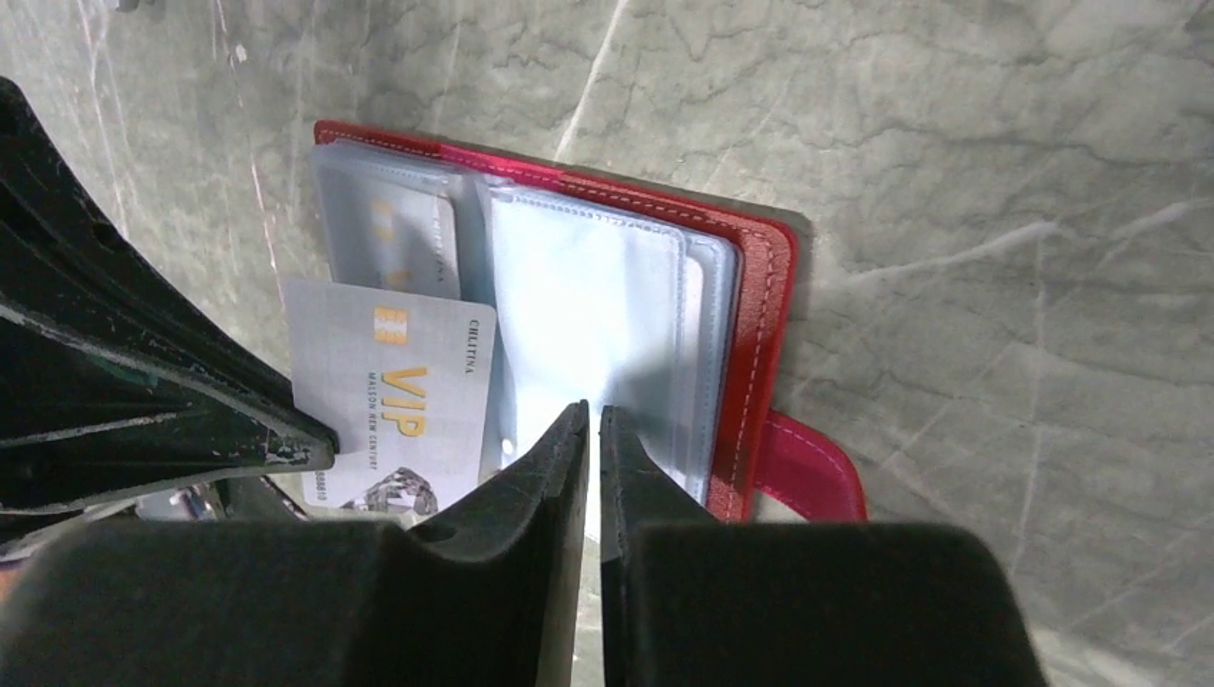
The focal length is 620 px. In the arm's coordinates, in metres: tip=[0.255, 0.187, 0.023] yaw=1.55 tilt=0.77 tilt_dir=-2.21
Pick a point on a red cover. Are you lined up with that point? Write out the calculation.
Red cover: at (765, 239)
Spot straight below the gripper: (631, 394)
Error right in the image: about 0.034 m
Error up in the image: about 0.048 m
Image right, in the arm's axes = (cos(yaw), sin(yaw)) = (cos(1.55), sin(1.55)) = (0.021, 1.000)
Image up, in the arm's axes = (-sin(yaw), cos(yaw)) = (-1.000, 0.021)
Move = error right * image right + error up * image up = 0.034 * (0.021, 1.000) + 0.048 * (-1.000, 0.021) = (-0.047, 0.035) m
Goal = tip + move = (0.255, 0.187) + (-0.047, 0.035) = (0.208, 0.222) m
Length of the move = sqrt((-0.047)^2 + 0.035^2) = 0.059 m
Lined up (within 0.02 m)? 0.059 >= 0.02, so no
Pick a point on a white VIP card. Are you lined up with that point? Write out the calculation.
White VIP card: at (390, 349)
Spot straight below the gripper: (631, 394)
Error right in the image: about -0.062 m
Error up in the image: about 0.006 m
Image right, in the arm's axes = (cos(yaw), sin(yaw)) = (cos(1.55), sin(1.55)) = (0.021, 1.000)
Image up, in the arm's axes = (-sin(yaw), cos(yaw)) = (-1.000, 0.021)
Move = error right * image right + error up * image up = -0.062 * (0.021, 1.000) + 0.006 * (-1.000, 0.021) = (-0.007, -0.062) m
Goal = tip + move = (0.255, 0.187) + (-0.007, -0.062) = (0.248, 0.125) m
Length of the move = sqrt((-0.007)^2 + (-0.062)^2) = 0.062 m
Lined up (within 0.02 m)? 0.062 >= 0.02, so no
